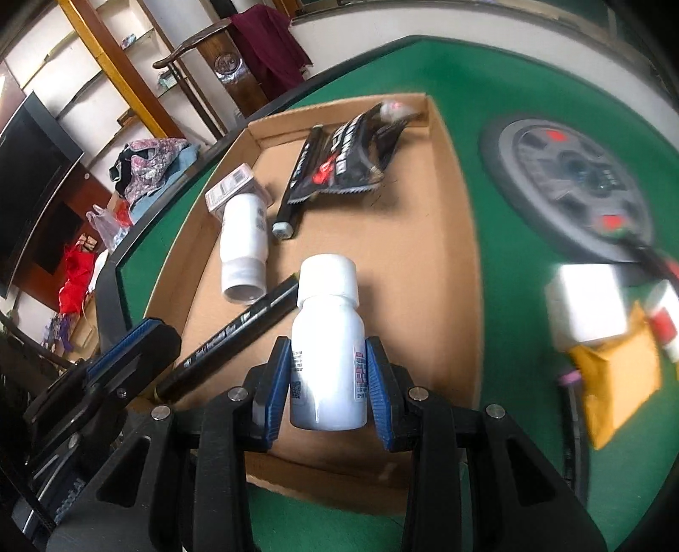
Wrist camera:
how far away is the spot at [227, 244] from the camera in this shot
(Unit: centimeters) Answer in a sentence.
It's roughly 16.2 cm from the lens.
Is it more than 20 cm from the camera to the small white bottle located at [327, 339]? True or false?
False
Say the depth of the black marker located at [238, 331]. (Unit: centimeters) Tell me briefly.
About 15.0 cm.
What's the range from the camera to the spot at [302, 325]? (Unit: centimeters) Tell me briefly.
About 11.4 cm from the camera.
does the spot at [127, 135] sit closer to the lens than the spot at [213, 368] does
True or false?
False
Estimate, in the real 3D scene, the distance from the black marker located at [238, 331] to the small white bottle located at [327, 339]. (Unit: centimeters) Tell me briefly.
Approximately 7.0 cm.
